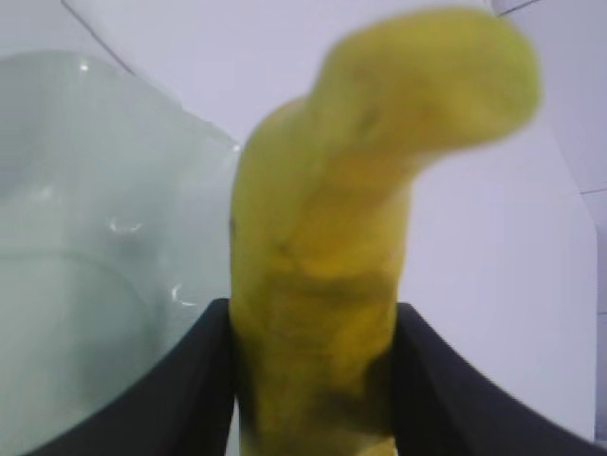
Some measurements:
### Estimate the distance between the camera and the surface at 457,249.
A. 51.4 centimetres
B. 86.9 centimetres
A

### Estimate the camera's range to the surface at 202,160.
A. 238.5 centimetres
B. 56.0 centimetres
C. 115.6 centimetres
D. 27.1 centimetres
D

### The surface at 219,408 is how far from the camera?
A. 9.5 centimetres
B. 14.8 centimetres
A

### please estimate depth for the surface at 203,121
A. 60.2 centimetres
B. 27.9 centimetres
B

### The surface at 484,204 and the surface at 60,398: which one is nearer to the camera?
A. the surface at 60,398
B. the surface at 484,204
A

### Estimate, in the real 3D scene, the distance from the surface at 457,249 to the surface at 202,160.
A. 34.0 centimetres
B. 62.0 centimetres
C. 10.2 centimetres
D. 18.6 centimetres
A

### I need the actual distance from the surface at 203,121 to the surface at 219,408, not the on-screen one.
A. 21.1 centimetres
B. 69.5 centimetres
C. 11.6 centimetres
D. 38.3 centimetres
A

